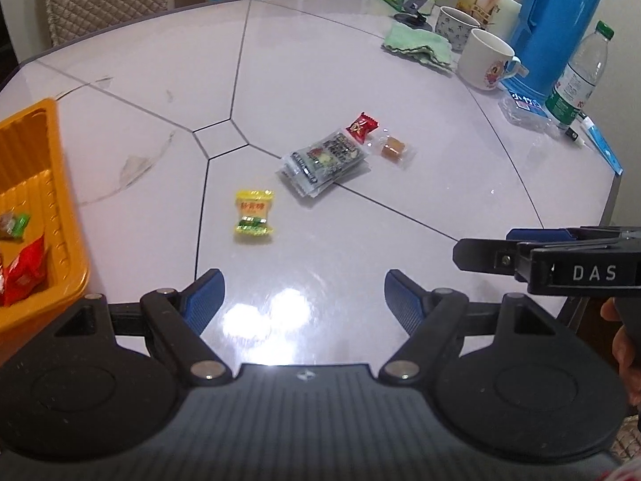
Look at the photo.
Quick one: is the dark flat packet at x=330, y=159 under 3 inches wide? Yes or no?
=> Yes
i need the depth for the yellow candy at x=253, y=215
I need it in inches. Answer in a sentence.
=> Judging by eye, the yellow candy at x=253, y=215 is 10.4 inches from the camera.
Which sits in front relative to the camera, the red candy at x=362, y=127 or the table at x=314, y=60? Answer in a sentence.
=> In the comparison between the red candy at x=362, y=127 and the table at x=314, y=60, the closer to the camera is the red candy.
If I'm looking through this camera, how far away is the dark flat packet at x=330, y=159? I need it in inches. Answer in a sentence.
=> In camera coordinates, the dark flat packet at x=330, y=159 has a depth of 11.9 inches.
